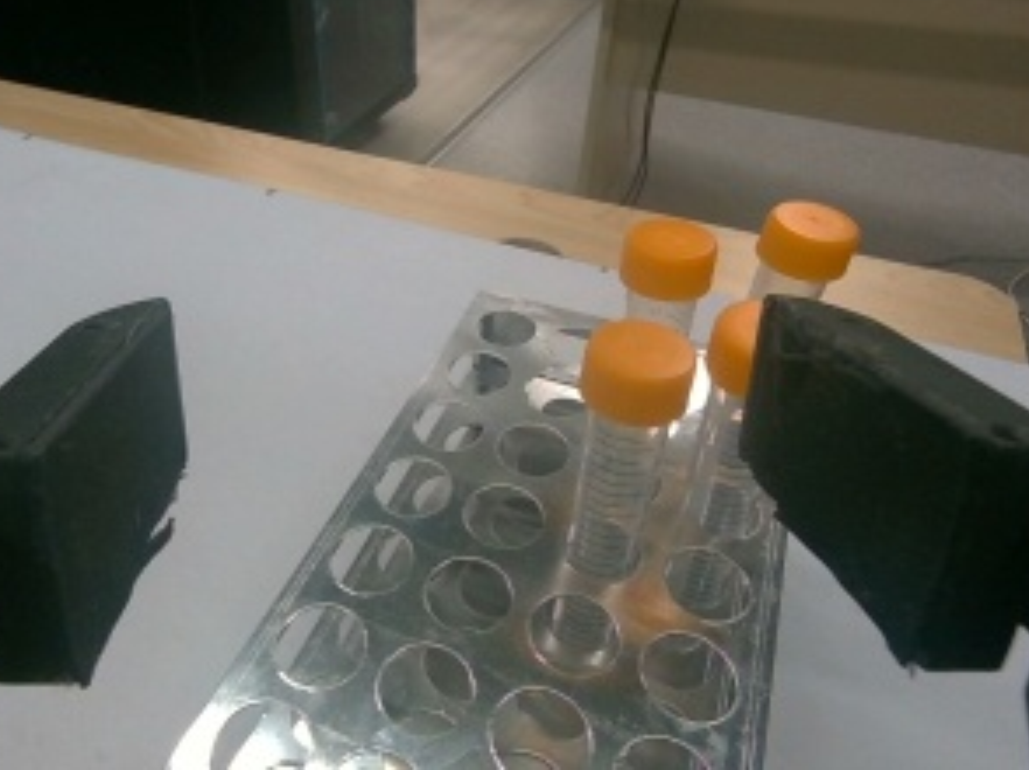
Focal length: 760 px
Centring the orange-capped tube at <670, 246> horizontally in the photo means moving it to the left.
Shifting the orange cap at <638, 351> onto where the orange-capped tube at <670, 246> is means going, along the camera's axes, 2 centimetres to the right, 2 centimetres up and 3 centimetres forward.
